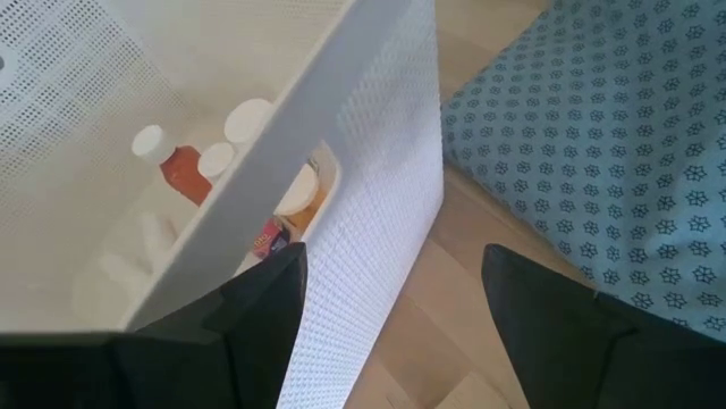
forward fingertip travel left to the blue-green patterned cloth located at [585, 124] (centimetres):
18
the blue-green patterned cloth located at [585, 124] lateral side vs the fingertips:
right
